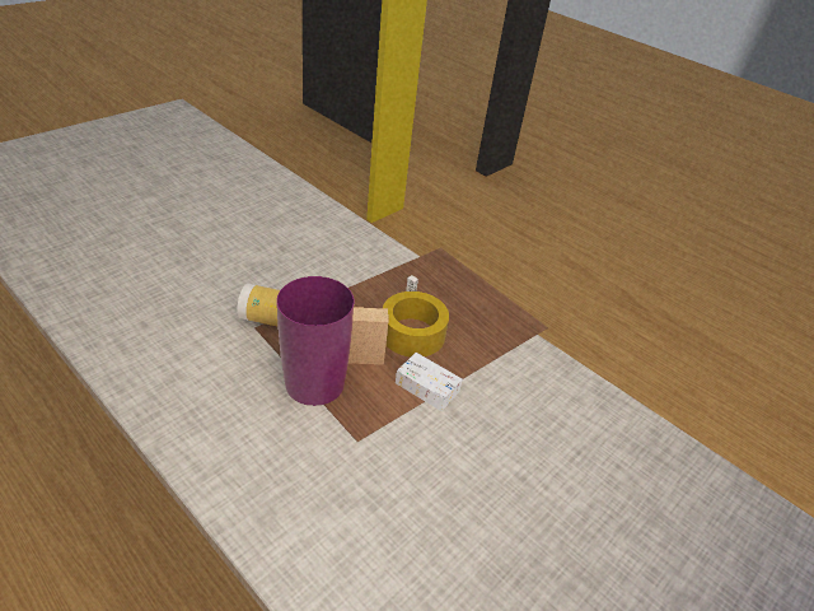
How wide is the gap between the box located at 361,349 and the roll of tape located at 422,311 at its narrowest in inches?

0.5

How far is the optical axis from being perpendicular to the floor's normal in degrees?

40

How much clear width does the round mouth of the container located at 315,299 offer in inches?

4.0

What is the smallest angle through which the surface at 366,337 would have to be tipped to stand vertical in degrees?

0

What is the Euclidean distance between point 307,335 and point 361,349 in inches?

6.6

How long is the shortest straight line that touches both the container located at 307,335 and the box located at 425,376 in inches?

3.0

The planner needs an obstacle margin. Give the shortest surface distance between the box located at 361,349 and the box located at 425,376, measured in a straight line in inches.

1.5

